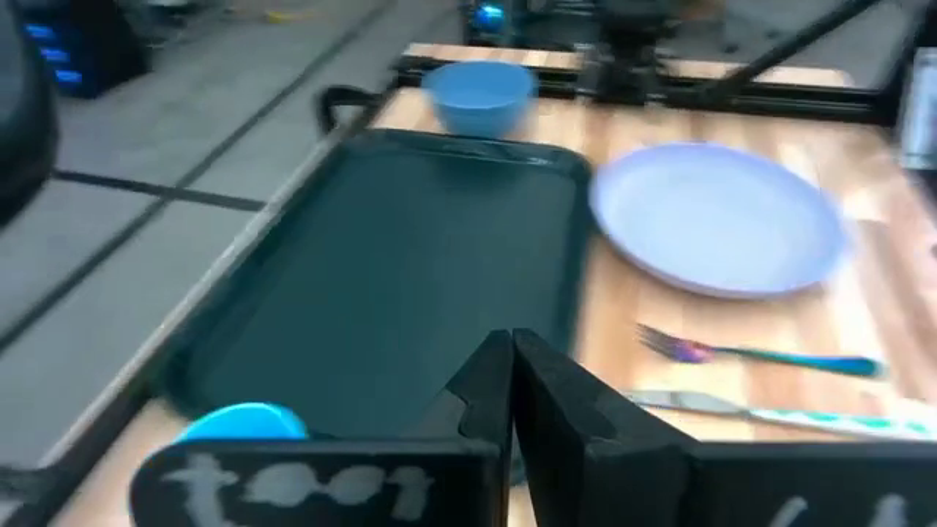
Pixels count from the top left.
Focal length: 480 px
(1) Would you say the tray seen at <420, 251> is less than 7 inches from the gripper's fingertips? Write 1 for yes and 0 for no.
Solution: 0
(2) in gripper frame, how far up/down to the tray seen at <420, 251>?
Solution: down by 4.1 inches
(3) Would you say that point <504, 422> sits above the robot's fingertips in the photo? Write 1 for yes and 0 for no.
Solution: 0
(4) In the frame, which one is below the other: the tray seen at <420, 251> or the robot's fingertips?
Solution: the robot's fingertips
